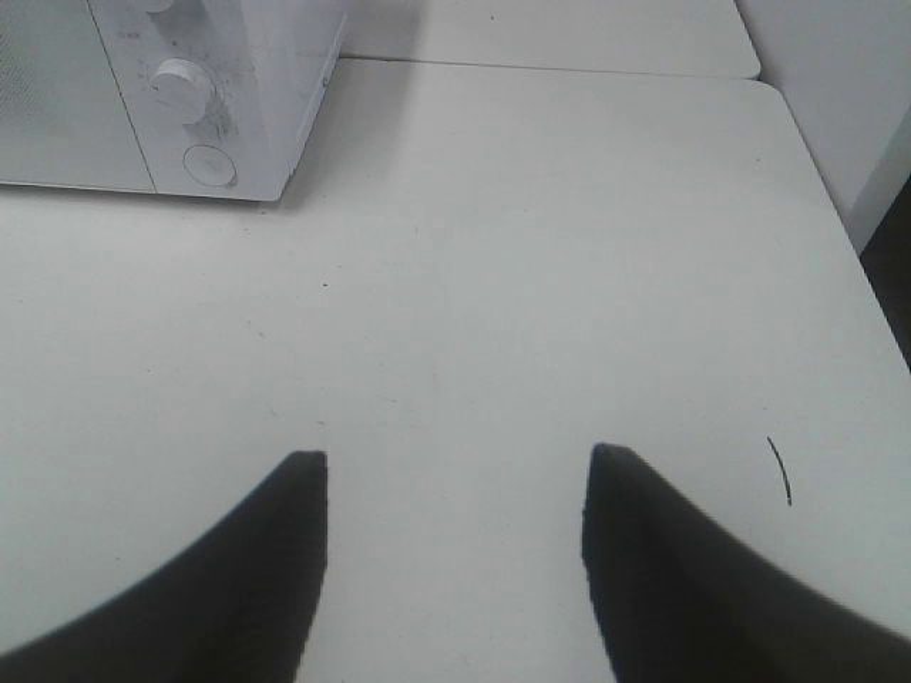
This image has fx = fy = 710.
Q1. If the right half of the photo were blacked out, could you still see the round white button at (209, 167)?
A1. yes

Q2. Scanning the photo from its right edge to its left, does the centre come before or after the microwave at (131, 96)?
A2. before

